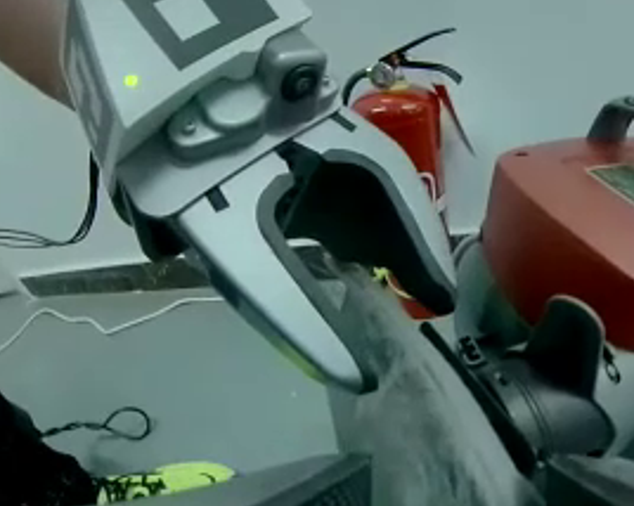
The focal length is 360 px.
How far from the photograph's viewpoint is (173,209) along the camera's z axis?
132 mm

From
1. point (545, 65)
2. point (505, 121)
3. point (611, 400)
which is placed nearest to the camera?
point (611, 400)

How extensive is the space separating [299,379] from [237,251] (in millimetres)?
555

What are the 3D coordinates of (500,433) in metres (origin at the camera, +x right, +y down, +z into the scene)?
(0.070, 0.075, 0.120)

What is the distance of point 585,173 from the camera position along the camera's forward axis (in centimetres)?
16.2

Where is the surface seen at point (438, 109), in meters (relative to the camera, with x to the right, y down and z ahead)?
(0.160, -0.207, 0.469)

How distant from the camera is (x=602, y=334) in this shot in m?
0.091

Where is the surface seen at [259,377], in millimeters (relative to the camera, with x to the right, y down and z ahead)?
(-116, 228, 672)

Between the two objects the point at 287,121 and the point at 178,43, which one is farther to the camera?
the point at 287,121

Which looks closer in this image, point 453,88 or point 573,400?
point 573,400

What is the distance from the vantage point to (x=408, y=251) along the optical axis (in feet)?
0.547

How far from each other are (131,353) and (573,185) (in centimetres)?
92.9

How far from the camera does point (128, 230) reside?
3.089 feet

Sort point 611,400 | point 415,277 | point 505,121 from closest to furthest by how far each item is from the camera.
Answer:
point 611,400 → point 415,277 → point 505,121

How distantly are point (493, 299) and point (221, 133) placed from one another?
174mm

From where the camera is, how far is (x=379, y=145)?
173 millimetres

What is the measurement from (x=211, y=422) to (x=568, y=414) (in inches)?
25.03

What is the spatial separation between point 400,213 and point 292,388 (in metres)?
0.538

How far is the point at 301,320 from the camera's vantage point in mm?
125

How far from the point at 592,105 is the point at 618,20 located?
0.147 meters

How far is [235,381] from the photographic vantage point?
0.680 metres

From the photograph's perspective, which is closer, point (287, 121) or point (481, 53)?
point (287, 121)

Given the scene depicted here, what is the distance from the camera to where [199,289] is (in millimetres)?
945
